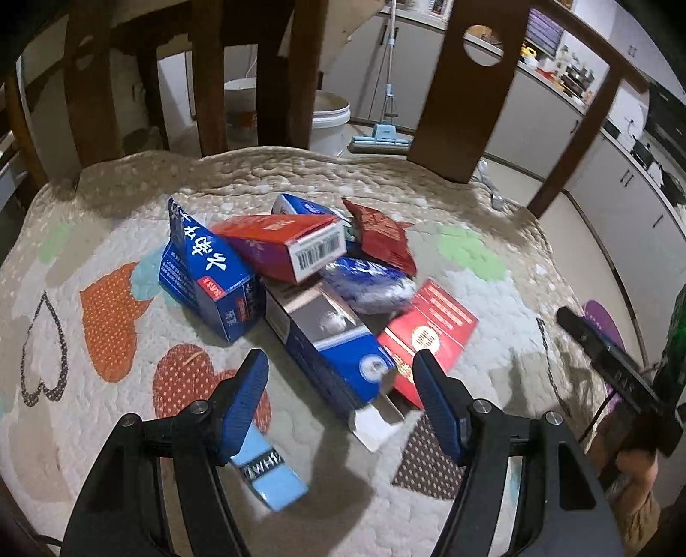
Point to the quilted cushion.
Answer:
[107, 214]

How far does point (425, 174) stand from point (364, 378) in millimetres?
265

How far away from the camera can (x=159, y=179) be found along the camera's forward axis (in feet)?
0.792

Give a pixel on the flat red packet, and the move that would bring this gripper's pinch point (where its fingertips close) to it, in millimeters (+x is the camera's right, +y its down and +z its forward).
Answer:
(433, 330), offset (67, -2, 51)

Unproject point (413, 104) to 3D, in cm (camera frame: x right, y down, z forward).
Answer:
(41.0, -101.8, 119.2)

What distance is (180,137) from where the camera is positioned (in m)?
1.086

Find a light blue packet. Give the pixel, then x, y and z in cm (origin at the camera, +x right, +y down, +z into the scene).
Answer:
(266, 471), at (-4.3, 10.7, 11.8)

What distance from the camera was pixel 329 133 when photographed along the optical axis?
28.63 inches

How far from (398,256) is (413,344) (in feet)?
0.254

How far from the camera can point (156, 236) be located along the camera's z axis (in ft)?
0.731

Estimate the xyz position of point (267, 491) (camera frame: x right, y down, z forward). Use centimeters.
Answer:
(-4.2, 11.7, 11.1)

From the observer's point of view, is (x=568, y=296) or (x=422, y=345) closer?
(x=422, y=345)

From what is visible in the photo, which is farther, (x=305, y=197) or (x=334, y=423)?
(x=305, y=197)

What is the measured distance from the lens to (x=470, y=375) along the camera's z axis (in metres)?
0.189

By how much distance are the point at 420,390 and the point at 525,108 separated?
1.880 m

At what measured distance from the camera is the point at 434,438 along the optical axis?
157 mm

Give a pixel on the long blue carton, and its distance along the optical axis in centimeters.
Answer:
(326, 343), 13.8 centimeters

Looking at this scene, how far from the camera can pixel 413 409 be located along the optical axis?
169 mm

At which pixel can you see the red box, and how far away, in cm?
(279, 247), 12.4 cm

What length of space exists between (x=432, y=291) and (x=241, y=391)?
6.33 inches

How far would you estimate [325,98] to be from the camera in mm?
774

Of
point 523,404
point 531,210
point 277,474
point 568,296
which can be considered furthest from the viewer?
point 531,210
